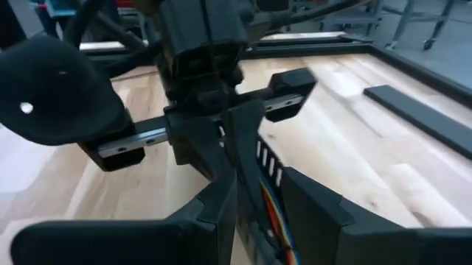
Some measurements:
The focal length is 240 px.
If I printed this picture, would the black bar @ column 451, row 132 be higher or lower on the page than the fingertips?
higher

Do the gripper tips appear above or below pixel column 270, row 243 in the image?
above

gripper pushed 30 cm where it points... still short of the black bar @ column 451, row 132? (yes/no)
no

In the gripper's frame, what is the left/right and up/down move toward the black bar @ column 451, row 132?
right by 26.2 cm / down by 5.0 cm

